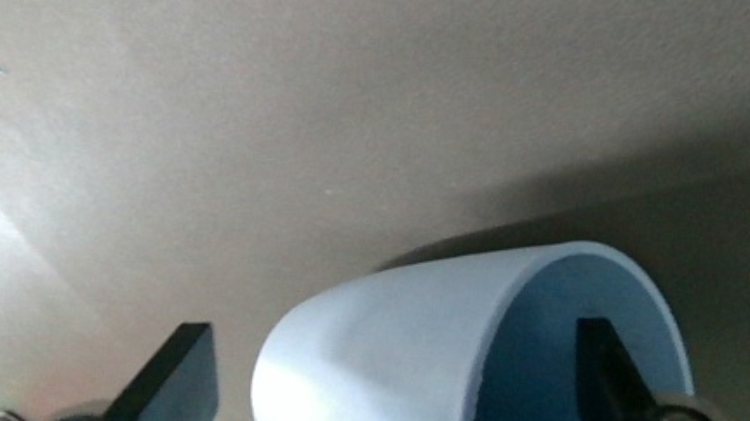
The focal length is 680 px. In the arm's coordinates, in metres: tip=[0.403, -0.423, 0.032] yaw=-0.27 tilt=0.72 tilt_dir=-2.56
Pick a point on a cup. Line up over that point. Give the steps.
Cup: at (402, 387)
Going straight down, the gripper lands at: (398, 368)
Offset right in the picture: about 0.013 m
Offset up in the picture: about 0.023 m, ignoring height (the point only appears below the landing spot because of the viewpoint)
Picture right, in the arm's axes = (cos(yaw), sin(yaw)) = (cos(-0.27), sin(-0.27)) = (0.964, -0.267)
Picture up, in the arm's axes = (-sin(yaw), cos(yaw)) = (0.267, 0.964)
Move = offset right * picture right + offset up * picture up = 0.013 * (0.964, -0.267) + 0.023 * (0.267, 0.964) = (0.019, 0.019) m
Goal = tip + move = (0.403, -0.423) + (0.019, 0.019) = (0.422, -0.404) m
Distance to move = sqrt(0.019^2 + 0.019^2) = 0.027 m
Already lined up (within 0.02 m)? 0.027 >= 0.02, so no
